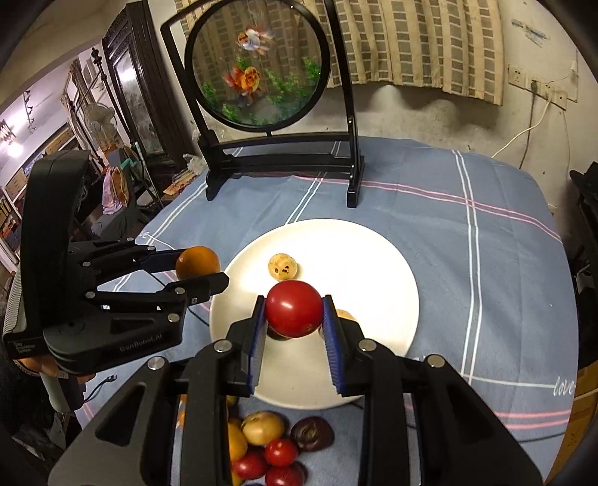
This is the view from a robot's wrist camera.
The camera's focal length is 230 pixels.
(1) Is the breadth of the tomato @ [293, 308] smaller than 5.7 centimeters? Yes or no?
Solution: yes
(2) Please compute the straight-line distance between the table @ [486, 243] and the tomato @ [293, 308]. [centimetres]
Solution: 32.6 centimeters
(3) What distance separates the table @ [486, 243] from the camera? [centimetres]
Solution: 25.7 centimeters
